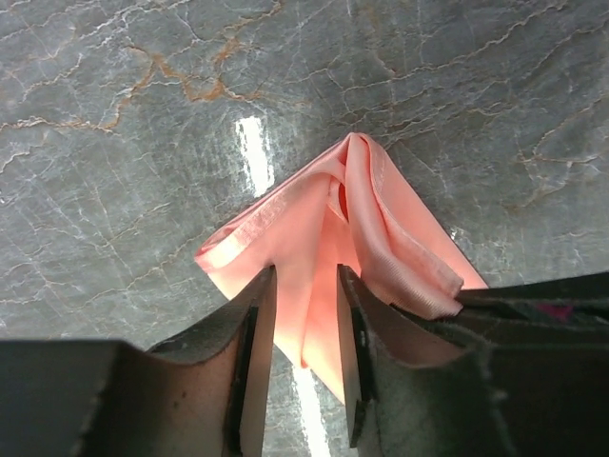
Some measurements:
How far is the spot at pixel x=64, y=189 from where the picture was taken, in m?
Its depth is about 0.172 m.
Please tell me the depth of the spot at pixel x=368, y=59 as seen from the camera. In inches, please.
5.5 in.
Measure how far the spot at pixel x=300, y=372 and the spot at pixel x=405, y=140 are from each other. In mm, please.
I'd say 128 mm.
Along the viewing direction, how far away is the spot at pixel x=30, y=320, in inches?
Depth: 8.0 in.
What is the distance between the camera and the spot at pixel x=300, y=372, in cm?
I'd say 19.7 cm.
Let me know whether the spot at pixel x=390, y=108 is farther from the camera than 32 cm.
No
